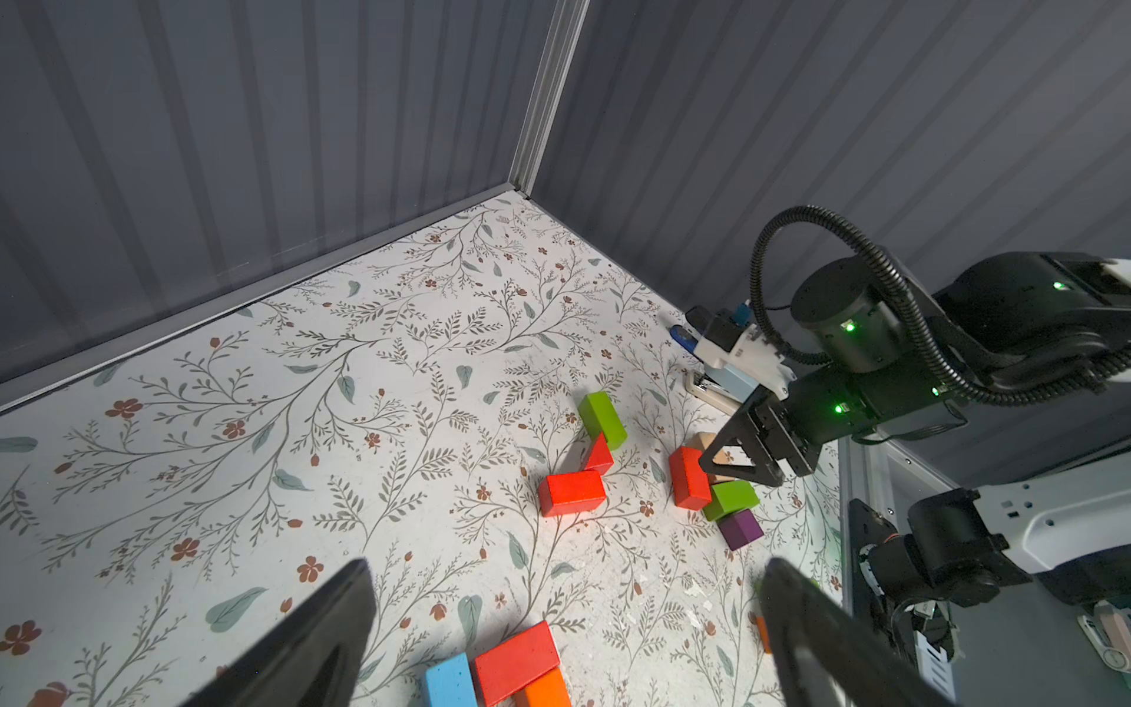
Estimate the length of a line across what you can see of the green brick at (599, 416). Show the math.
Physical size ≈ 6.5 cm
Opposite edges: (588, 394), (615, 448)
Size in the image = √((615 − 588)² + (448 − 394)²) = 60 px
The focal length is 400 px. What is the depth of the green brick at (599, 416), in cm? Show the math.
Distance = focal length × physical size / size in the image = 400 × 6.5 / 60 = 43.3 cm
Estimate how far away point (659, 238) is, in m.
0.741
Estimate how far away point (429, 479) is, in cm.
36.7
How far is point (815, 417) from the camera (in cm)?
34.0
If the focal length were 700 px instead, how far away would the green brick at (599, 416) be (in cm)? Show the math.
Distance = focal length × physical size / size in the image = 700 × 6.5 / 60 = 75.8 cm
